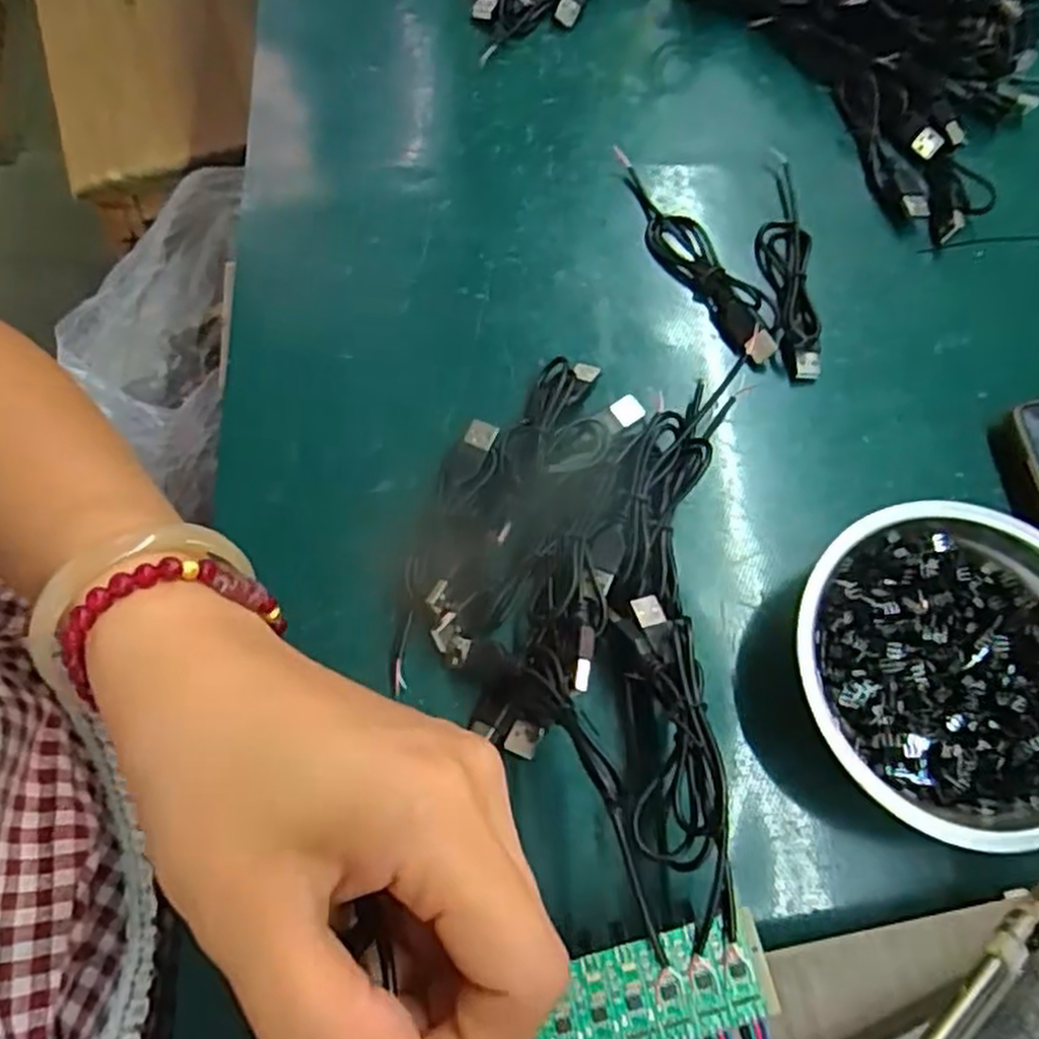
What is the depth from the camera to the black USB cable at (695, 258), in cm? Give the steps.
Opposite edges: (615, 155), (777, 348)
Real size across the line of sight ~ 12.7 cm
Apparent size = sqrt((777 - 615)**2 + (348 - 155)**2) = 252 px
Focal length ~ 800 px
Depth = focal length * real size / apparent size = 800 * 12.7 / 252 = 40.3 cm
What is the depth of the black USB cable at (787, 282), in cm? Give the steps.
Opposite edges: (776, 152), (801, 384)
Real size across the line of sight ~ 11.8 cm
Apparent size = sqrt((801 - 776)**2 + (384 - 152)**2) = 233 px
Depth = focal length * real size / apparent size = 800 * 11.8 / 233 = 40.5 cm
